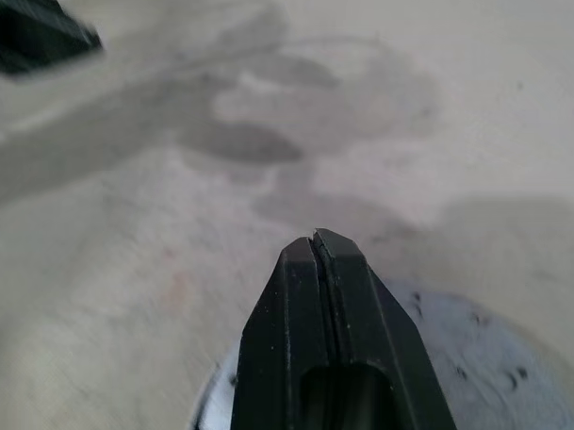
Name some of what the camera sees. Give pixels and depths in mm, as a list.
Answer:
- grey lid (481, 361): 95 mm

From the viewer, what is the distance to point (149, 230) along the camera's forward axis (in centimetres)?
17.2

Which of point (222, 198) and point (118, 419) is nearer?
point (118, 419)

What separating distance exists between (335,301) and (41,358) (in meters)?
0.137

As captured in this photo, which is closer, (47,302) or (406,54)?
(47,302)

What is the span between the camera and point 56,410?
0.429ft

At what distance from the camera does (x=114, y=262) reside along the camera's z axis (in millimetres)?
164

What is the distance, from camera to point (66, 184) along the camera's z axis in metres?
0.199

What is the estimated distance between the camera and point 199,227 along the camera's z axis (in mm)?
168

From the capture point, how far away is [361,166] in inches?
6.85

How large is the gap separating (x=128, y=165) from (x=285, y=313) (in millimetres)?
164

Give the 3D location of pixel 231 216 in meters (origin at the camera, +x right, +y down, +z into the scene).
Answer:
(-0.025, 0.001, 0.168)

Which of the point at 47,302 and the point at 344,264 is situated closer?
the point at 344,264

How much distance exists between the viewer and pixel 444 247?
144 mm

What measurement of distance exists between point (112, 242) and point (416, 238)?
0.134 m

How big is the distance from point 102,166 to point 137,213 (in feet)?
0.150

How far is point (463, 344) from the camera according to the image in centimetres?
9.8

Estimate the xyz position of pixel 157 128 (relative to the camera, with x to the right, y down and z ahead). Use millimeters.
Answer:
(-75, -50, 212)
